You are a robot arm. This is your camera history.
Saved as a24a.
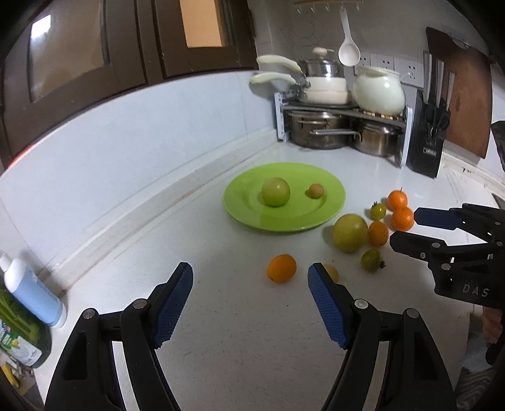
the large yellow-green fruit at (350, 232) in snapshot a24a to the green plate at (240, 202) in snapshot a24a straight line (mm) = 190
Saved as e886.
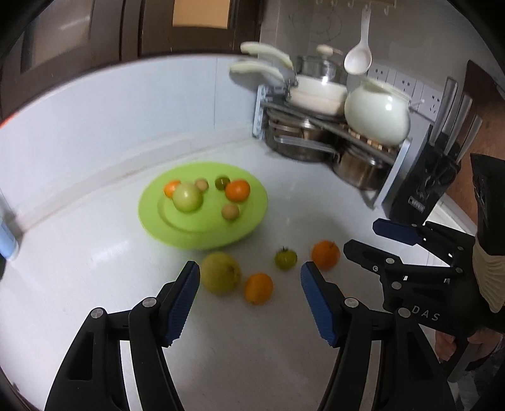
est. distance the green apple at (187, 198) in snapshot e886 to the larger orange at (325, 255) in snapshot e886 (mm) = 215
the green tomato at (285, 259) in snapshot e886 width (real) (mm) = 30
